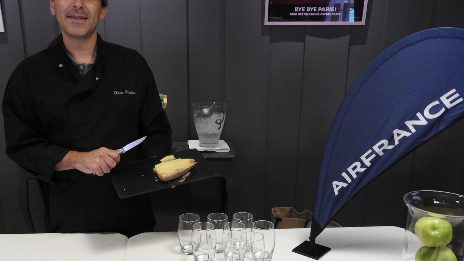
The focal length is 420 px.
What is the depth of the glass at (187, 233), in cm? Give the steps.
Endpoints: (192, 213), (183, 253)
Physical size ≈ 13.2 cm
Apparent size = sqrt((192 - 183)^2 + (253 - 213)^2) = 41 px
Distance from the camera = focal length * physical size / apparent size = 420 * 13.2 / 41 = 135.2 cm
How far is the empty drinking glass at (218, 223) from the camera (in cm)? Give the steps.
Endpoints: (207, 221), (227, 221)
Physical size ≈ 6.5 cm
Apparent size = 227 - 207 = 20 px
Distance from the camera = focal length * physical size / apparent size = 420 * 6.5 / 20 = 136.5 cm
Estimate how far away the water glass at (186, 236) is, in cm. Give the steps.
Endpoints: (192, 213), (184, 254)
Physical size ≈ 13.3 cm
Apparent size = sqrt((192 - 184)^2 + (254 - 213)^2) = 42 px
Distance from the camera = focal length * physical size / apparent size = 420 * 13.3 / 42 = 133.0 cm
